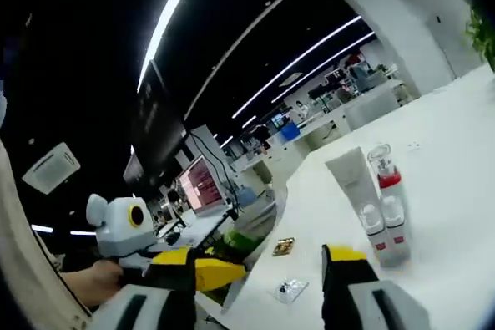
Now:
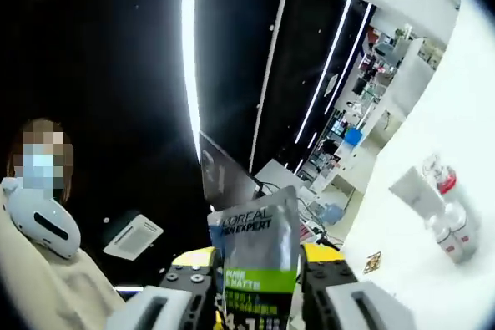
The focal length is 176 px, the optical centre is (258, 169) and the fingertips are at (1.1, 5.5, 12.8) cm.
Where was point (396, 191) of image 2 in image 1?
[332, 169]
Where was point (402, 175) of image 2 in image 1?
[345, 153]
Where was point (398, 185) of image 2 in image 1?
[337, 163]
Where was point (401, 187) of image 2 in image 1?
[340, 166]
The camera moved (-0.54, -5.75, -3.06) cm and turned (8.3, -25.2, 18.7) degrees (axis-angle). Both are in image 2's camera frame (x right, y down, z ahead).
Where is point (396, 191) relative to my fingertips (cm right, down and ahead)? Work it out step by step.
In image 1: (332, 169)
Lens distortion: too large to triangulate
Estimated depth ≈ 20.3 cm
Right of the camera ≈ 20.8 cm
Down from the camera ≈ 3.3 cm
From the fingertips = (right, down, depth) − fingertips = (20.8, 3.3, 20.3) − (1.1, 5.5, 12.8) = (19.7, -2.2, 7.5) cm
Between the fingers? no
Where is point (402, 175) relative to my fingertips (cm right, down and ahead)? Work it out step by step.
In image 1: (345, 153)
Lens distortion: too large to triangulate
Estimated depth ≈ 18.6 cm
Right of the camera ≈ 20.5 cm
Down from the camera ≈ 0.8 cm
From the fingertips = (right, down, depth) − fingertips = (20.5, 0.8, 18.6) − (1.1, 5.5, 12.8) = (19.4, -4.7, 5.8) cm
Between the fingers? no
